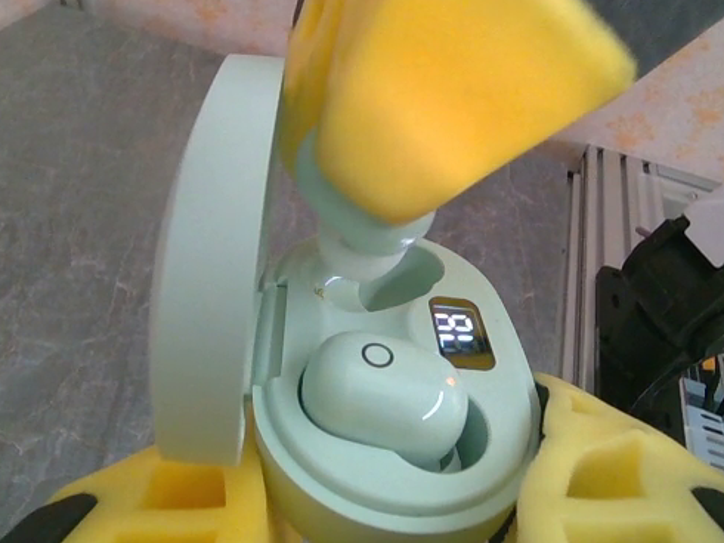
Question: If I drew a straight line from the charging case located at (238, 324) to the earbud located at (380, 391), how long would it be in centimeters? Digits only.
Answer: 2

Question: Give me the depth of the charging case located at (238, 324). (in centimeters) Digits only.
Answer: 6

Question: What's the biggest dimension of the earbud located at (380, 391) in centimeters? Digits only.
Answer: 2

